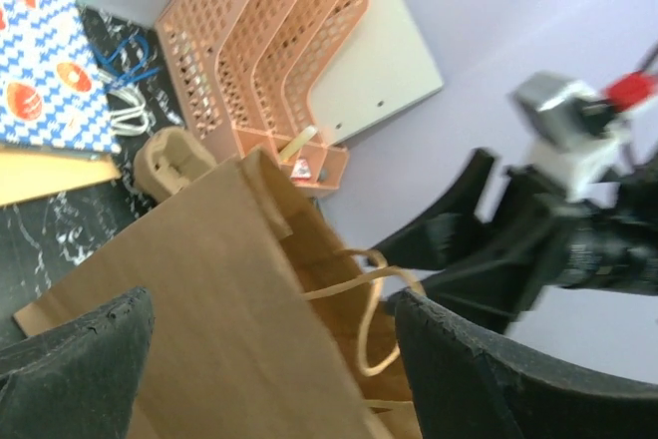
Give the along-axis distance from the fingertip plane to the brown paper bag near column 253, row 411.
about 0.4 in
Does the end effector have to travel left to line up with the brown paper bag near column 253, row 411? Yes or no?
yes
